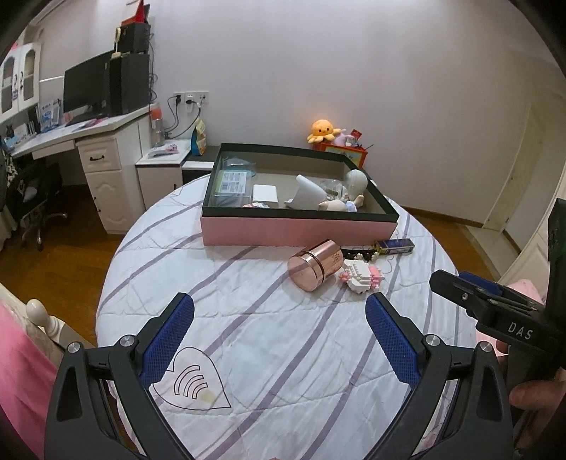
1. Where would the rose-gold canister be in the camera's coordinate system (x right, y down, z forward)? Give x, y, z in centimetres.
[3.5, 3.5, 22.6]
2. Compute the position of the orange plush octopus relative to the camera in centimetres. Axis convention: x right, y down, z forward.
[27.7, -62.9, 121.0]
